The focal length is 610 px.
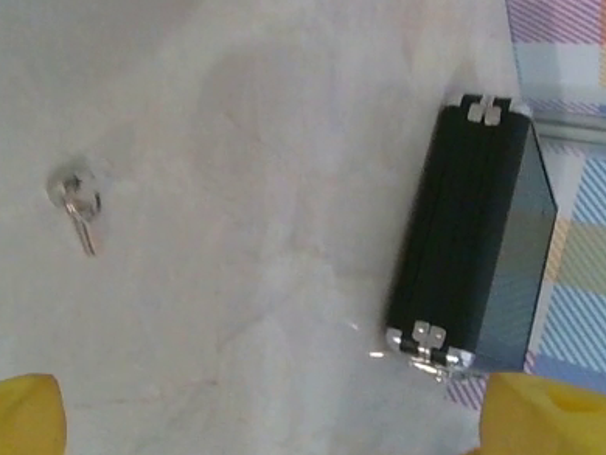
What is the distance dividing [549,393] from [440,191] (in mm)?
391

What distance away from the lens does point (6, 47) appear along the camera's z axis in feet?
0.52

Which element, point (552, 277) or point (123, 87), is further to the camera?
point (552, 277)

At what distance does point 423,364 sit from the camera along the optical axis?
47.3 cm

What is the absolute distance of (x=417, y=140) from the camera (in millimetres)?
456

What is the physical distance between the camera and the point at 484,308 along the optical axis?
0.44 m

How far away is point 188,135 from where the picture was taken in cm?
23.2

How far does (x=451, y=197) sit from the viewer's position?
45.9 centimetres

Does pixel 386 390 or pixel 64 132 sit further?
pixel 386 390

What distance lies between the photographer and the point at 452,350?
1.430 feet

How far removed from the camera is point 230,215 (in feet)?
0.88

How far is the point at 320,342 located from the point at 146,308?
0.555 ft

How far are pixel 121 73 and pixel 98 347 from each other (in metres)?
0.10

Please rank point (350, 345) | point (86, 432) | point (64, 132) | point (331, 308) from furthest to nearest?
point (350, 345), point (331, 308), point (86, 432), point (64, 132)

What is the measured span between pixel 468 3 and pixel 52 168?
414 millimetres

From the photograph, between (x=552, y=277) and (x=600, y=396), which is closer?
(x=600, y=396)

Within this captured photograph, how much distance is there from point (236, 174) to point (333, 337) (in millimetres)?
168

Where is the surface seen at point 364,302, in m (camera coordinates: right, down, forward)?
(0.042, 0.051, 0.433)

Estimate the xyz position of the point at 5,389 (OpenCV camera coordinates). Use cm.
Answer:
(-4.1, 2.2, 8.4)

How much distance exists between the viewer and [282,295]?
1.073ft

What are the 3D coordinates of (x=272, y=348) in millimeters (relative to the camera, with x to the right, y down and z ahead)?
(-17, 64, 331)

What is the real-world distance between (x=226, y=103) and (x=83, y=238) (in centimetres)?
8.5

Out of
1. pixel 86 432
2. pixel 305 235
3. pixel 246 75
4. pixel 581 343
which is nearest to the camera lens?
pixel 86 432
